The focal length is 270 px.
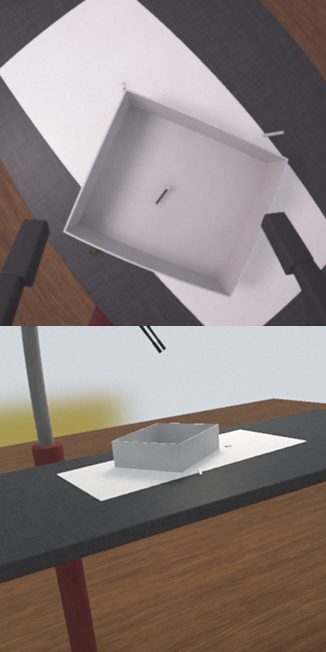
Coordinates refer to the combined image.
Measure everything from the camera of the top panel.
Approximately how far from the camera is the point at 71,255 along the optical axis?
350 millimetres

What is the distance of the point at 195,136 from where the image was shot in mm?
367

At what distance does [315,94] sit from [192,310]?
0.388 metres

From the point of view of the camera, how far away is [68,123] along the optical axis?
0.360m

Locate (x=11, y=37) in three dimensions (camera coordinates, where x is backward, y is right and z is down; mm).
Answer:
(-362, -252, -211)

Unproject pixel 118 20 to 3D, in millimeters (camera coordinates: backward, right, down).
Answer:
(-374, -66, -224)

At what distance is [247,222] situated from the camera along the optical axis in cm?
35.0

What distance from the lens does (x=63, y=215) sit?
353 mm

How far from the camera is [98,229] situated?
35.1 cm

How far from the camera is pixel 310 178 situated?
37.8 cm

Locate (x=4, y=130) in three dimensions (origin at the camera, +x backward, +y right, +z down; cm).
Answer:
(-35.3, -24.1, -4.7)

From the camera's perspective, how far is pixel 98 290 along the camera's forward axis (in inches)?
13.75

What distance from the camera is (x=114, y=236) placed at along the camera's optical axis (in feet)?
1.155
